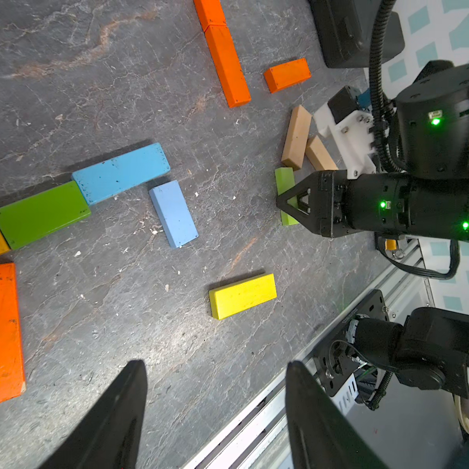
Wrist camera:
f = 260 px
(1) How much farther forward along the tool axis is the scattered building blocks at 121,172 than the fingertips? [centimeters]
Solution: 17.2 cm.
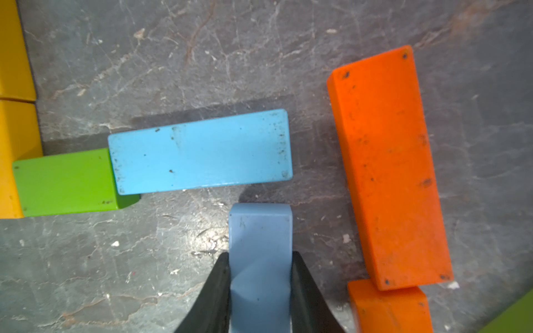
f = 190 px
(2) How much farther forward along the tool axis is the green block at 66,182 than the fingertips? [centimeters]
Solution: 1.9 cm.
